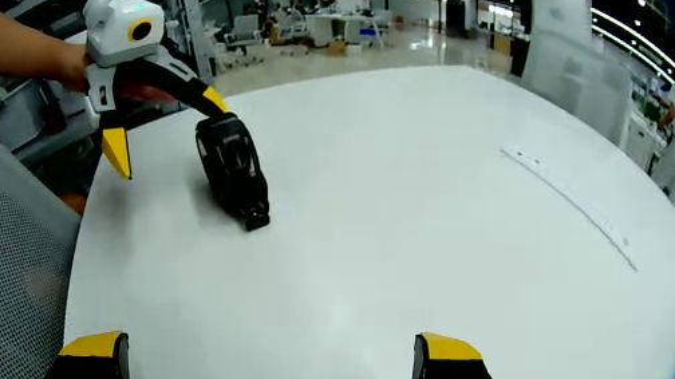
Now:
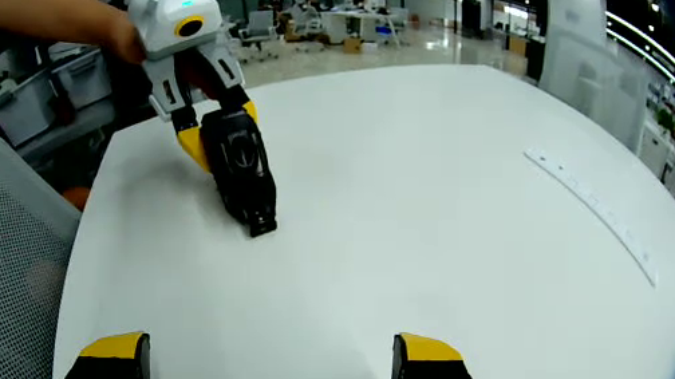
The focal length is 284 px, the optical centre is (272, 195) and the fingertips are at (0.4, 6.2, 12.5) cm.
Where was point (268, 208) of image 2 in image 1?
[262, 204]
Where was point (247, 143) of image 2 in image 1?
[240, 146]
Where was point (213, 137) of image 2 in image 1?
[209, 141]
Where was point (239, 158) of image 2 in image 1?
[234, 160]
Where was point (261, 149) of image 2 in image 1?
[253, 151]
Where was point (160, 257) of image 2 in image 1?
[160, 254]
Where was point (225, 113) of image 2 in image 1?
[218, 119]
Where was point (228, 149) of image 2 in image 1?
[223, 151]
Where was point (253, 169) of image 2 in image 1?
[247, 170]
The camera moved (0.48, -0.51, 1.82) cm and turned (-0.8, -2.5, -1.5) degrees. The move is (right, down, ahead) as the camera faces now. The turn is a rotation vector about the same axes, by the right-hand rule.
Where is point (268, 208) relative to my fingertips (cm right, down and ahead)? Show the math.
Match in image 1: (262, 204)
Lens distortion: small
Corrected for the turn = (262, 204) rotated by (0.8, 2.5, 1.5) degrees = (274, 200)
Disparity in y = 200 - 208 = -8 px, too small to triangulate
Depth ≈ 23.4 cm
Right of the camera = (x - centre x) · depth / focal length = (268 - 272) · 23.4 / 284 = -0.3 cm
Down from the camera = (y - centre y) · depth / focal length = (208 - 195) · 23.4 / 284 = 1.1 cm
From the fingertips = (right, down, depth) - fingertips = (-0.3, 1.1, 23.4) - (0.4, 6.2, 12.5) = (-0.7, -5.1, 10.9) cm
If I closed now, would that point be between the fingertips? no
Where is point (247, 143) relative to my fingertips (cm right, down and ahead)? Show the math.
Match in image 1: (240, 146)
Lens distortion: small
Corrected for the turn = (240, 146) rotated by (0.8, 2.5, 1.5) degrees = (254, 141)
Disparity in x = 254 - 247 = 7 px, too small to triangulate
Depth ≈ 22.7 cm
Right of the camera = (x - centre x) · depth / focal length = (247 - 272) · 22.7 / 284 = -2.0 cm
Down from the camera = (y - centre y) · depth / focal length = (143 - 195) · 22.7 / 284 = -4.2 cm
From the fingertips = (right, down, depth) - fingertips = (-2.0, -4.2, 22.7) - (0.4, 6.2, 12.5) = (-2.4, -10.4, 10.2) cm
If I closed now, would that point be between the fingertips? no
